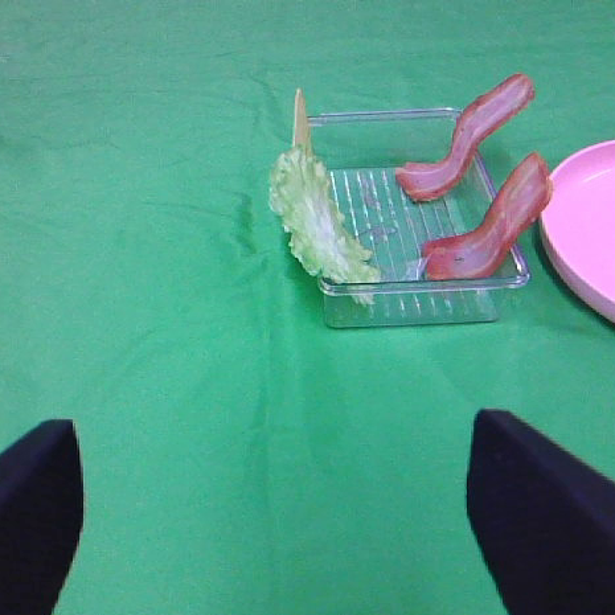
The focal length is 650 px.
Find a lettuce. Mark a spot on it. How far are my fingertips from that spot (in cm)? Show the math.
Where the fingertips would meet: at (270, 459), depth ≈ 12.1 cm
Lettuce: at (316, 229), depth ≈ 43.0 cm
Forward = object depth - fingertip depth = 43.0 - 12.1 = 30.9 cm
Right of the fingertips ≈ 3.1 cm
Down from the fingertips ≈ -7.1 cm
Straight-line distance = √(forward² + right² + down²) = √(30.9² + 3.1² + (-7.1)²) = 31.9 cm
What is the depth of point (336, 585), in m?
0.340
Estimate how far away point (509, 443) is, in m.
0.103
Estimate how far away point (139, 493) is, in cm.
37.3
